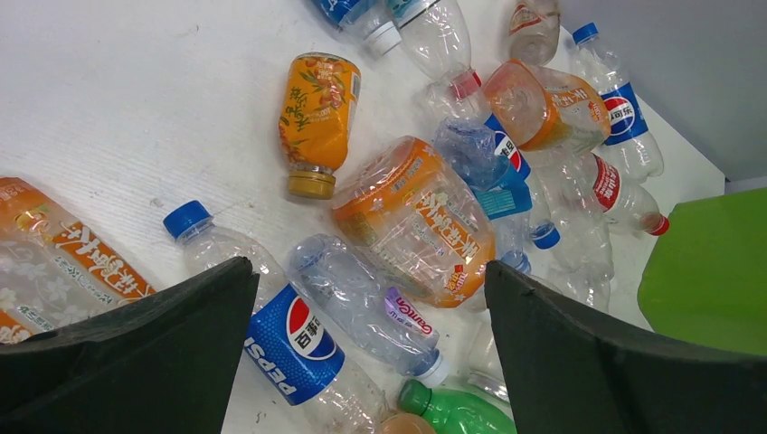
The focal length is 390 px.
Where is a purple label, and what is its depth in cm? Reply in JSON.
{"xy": [401, 309], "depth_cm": 36.8}
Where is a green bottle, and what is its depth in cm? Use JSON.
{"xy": [456, 411], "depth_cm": 36.7}
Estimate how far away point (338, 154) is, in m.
0.330
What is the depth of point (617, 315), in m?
0.557
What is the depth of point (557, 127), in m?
0.412
